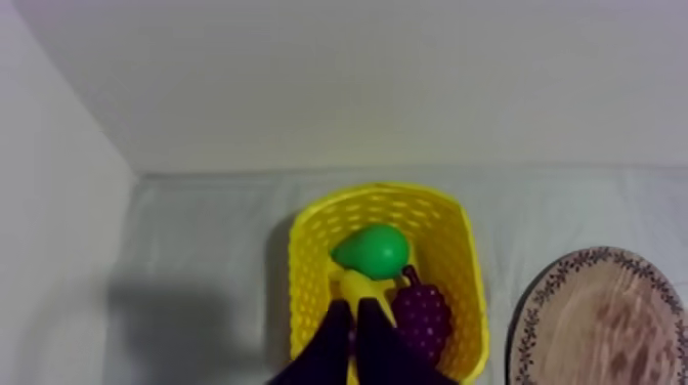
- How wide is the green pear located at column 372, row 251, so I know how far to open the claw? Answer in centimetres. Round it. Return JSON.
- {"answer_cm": 8}
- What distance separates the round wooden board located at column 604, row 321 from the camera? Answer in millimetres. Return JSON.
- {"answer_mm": 421}
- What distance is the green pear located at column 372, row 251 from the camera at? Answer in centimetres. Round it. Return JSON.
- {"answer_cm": 43}
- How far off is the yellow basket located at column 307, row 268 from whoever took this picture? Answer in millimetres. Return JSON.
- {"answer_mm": 418}
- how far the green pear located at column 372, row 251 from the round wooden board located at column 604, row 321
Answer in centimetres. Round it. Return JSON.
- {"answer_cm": 33}
